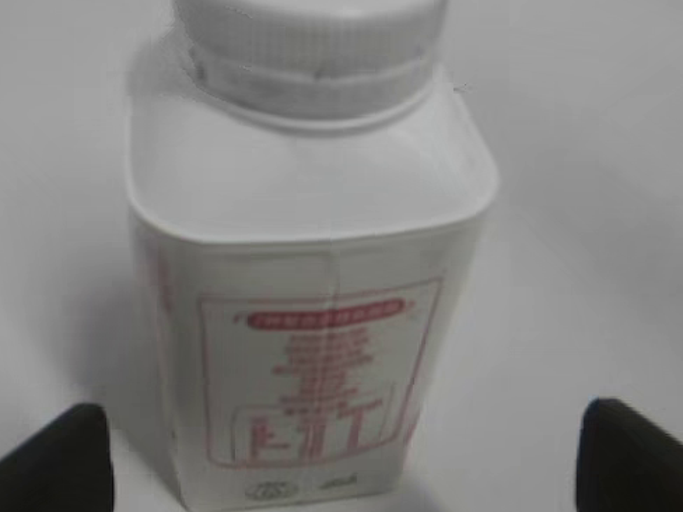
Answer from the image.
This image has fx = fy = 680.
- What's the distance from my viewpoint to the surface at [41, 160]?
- It's about 19.6 cm away.
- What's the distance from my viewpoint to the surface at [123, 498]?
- It's about 14.3 cm away.
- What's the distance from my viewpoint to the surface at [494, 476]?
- It's about 17.1 cm away.
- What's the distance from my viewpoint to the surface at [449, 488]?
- It's about 16.5 cm away.
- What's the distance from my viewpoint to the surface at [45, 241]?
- It's about 17.8 cm away.
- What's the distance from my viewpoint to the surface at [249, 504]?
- It's about 15.0 cm away.
